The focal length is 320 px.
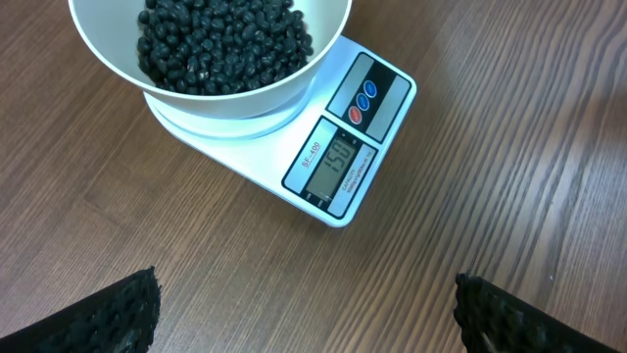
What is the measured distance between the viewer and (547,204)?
0.941 ft

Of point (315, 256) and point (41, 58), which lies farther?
point (41, 58)

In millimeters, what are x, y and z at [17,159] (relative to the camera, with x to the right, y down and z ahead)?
(-241, -15, 255)

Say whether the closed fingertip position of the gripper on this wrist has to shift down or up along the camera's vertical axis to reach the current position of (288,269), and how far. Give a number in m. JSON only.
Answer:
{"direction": "down", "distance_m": 0.039}

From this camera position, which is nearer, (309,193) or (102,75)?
(309,193)

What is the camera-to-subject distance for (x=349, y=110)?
0.876 feet

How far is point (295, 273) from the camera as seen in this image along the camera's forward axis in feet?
0.824

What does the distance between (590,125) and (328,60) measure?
0.882 ft

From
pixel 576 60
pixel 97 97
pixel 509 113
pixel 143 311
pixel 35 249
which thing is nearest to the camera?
pixel 143 311

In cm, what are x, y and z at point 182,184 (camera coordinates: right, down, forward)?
(-10.8, 0.6, 26.1)

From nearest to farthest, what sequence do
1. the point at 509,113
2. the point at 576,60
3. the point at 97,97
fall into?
the point at 97,97 < the point at 509,113 < the point at 576,60

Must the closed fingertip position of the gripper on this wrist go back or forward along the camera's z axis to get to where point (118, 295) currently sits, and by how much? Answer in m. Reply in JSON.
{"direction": "back", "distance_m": 0.019}

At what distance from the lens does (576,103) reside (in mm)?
317

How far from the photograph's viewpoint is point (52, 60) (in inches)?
10.97

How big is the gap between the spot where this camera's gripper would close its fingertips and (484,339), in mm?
49

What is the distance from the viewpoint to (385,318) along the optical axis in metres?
0.249

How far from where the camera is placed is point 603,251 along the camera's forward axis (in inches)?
11.06

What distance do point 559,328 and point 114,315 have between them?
98mm

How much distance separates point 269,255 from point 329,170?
0.083 metres

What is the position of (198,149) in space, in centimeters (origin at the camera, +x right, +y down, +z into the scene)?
(-9.3, -2.2, 25.3)

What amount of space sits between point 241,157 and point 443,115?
0.190 meters

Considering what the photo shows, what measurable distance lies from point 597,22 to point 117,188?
0.511m

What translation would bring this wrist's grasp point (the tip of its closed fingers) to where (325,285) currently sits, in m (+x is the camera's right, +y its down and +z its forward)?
(0.010, 0.052, 0.156)

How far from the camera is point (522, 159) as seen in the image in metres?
0.295

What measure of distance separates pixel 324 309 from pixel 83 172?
22.3 centimetres

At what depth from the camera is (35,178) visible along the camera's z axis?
25.2 centimetres

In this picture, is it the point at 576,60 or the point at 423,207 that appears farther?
the point at 576,60
